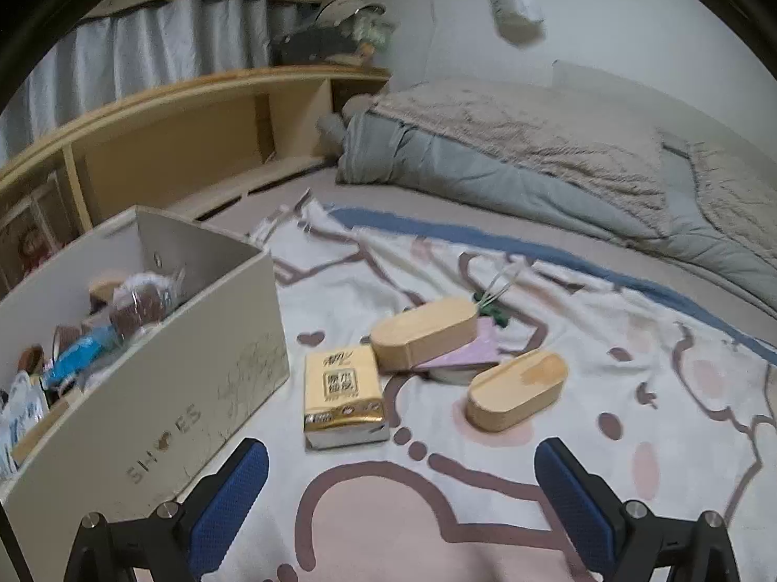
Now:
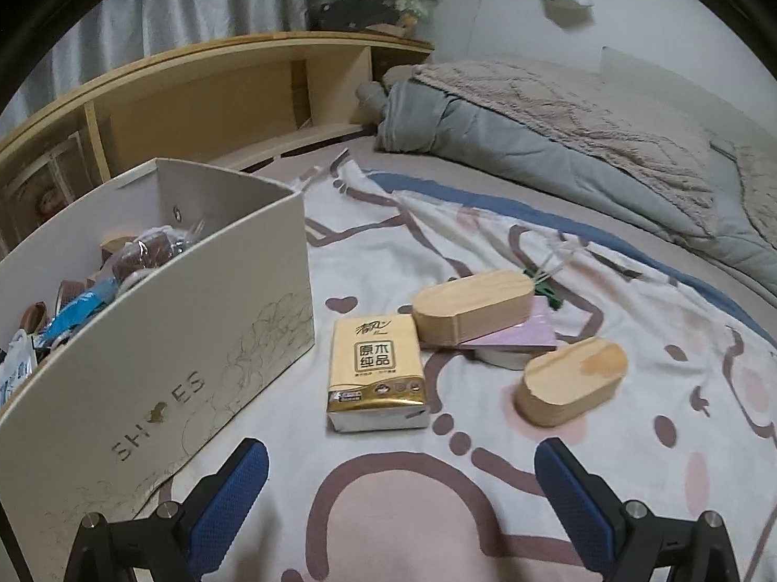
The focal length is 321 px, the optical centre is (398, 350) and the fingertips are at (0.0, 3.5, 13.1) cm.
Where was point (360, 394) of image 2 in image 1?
[330, 415]
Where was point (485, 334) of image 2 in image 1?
[436, 357]
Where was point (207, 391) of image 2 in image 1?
[203, 421]
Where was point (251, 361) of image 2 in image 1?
[237, 394]
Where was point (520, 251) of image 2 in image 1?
[469, 277]
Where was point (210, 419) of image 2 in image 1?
[206, 445]
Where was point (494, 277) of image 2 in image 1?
[442, 306]
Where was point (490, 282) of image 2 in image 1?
[439, 310]
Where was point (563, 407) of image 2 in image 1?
[505, 413]
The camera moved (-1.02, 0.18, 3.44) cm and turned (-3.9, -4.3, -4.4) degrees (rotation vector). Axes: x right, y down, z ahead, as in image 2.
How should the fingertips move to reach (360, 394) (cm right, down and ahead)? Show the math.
Same point in image 1: (330, 415)
Lens distortion: small
With the camera's turn undone = (330, 415) rotated by (3.9, 4.3, 4.4) degrees = (352, 387)
Shift in x = 352 - 360 = -8 px, too small to triangulate
Depth: about 16.4 cm
Right of the camera = (x - centre x) * depth / focal length = (360 - 398) * 16.4 / 321 = -1.9 cm
Down from the camera = (y - centre y) * depth / focal length = (394 - 350) * 16.4 / 321 = 2.2 cm
Offset = (right, down, depth) - fingertips = (-1.9, 2.2, 16.4) - (0.0, 3.5, 13.1) = (-1.9, -1.3, 3.3) cm
If I closed now, would that point be between the fingertips? no
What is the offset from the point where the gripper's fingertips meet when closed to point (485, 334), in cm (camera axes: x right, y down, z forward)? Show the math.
Same point in image 1: (436, 357)
Lens distortion: too large to triangulate
Depth: about 20.8 cm
Right of the camera: about 5.8 cm
Down from the camera: about -1.1 cm
Offset = (right, down, depth) - fingertips = (5.8, -1.1, 20.8) - (0.0, 3.5, 13.1) = (5.8, -4.6, 7.7) cm
If I closed now, would that point be between the fingertips? no
